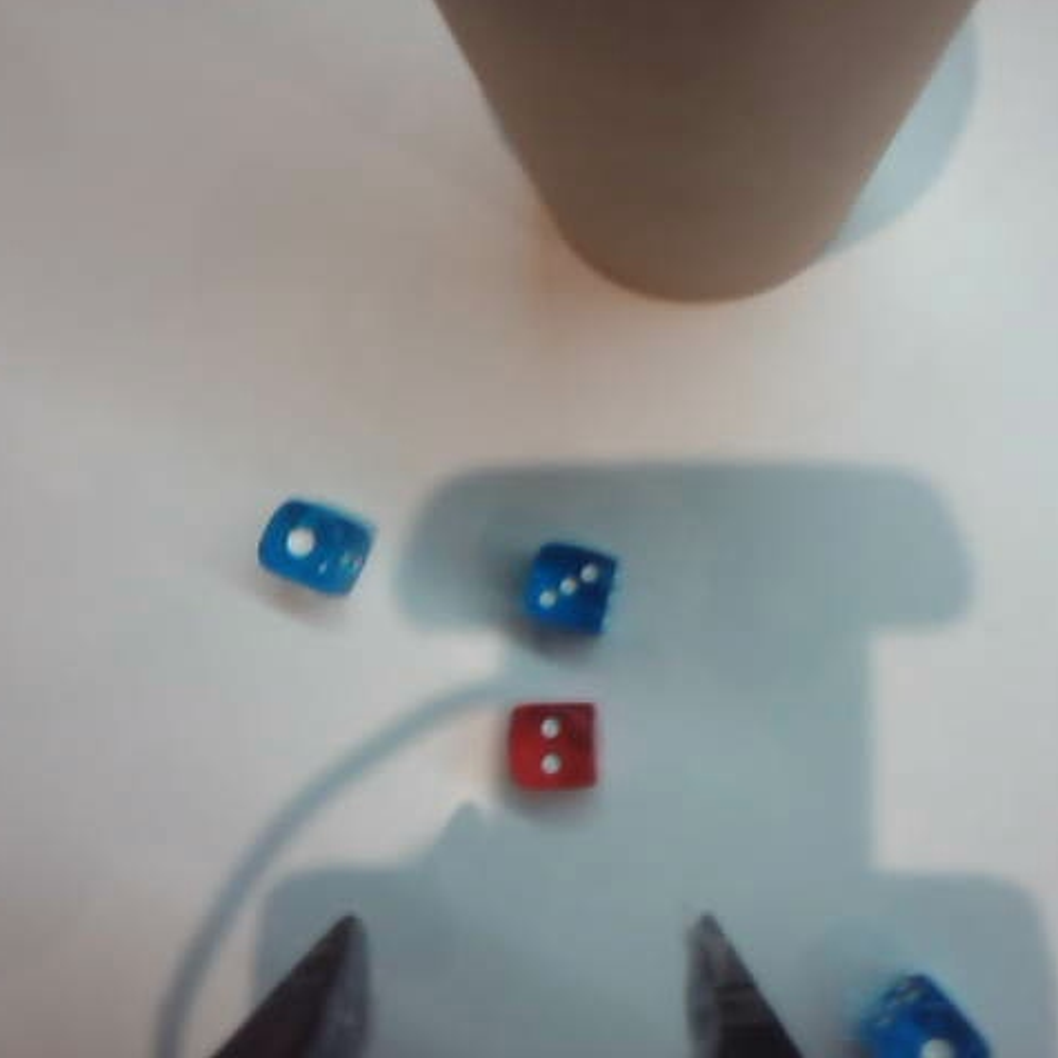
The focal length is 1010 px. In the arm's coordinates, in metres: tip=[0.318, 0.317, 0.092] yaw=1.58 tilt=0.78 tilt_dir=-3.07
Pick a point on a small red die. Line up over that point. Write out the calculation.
Small red die: at (552, 747)
Where the gripper would land: (589, 858)
Error right in the picture ≈ -0.005 m
Error up in the picture ≈ 0.016 m
Picture right, in the arm's axes = (cos(yaw), sin(yaw)) = (cos(1.58), sin(1.58)) = (-0.009, 1.000)
Picture up, in the arm's axes = (-sin(yaw), cos(yaw)) = (-1.000, -0.009)
Move = error right · picture right + error up · picture up = -0.005 · (-0.009, 1.000) + 0.016 · (-1.000, -0.009) = (-0.016, -0.005) m
Goal = tip + move = (0.318, 0.317) + (-0.016, -0.005) = (0.302, 0.312) m
Distance to move = √((-0.016)² + (-0.005)²) = 0.017 m
Already lined up (within 0.02 m)? 0.017 < 0.02, so yes
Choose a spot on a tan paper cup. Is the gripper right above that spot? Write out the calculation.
Tan paper cup: at (701, 125)
Where the gripper would land: (589, 858)
Error right in the picture ≈ 0.016 m
Error up in the picture ≈ 0.078 m
Picture right, in the arm's axes = (cos(yaw), sin(yaw)) = (cos(1.58), sin(1.58)) = (-0.009, 1.000)
Picture up, in the arm's axes = (-sin(yaw), cos(yaw)) = (-1.000, -0.009)
Move = error right · picture right + error up · picture up = 0.016 · (-0.009, 1.000) + 0.078 · (-1.000, -0.009) = (-0.078, 0.015) m
Goal = tip + move = (0.318, 0.317) + (-0.078, 0.015) = (0.240, 0.332) m
Distance to move = √((-0.078)² + 0.015²) = 0.079 m
Lined up (within 0.02 m)? 0.079 ≥ 0.02, so no
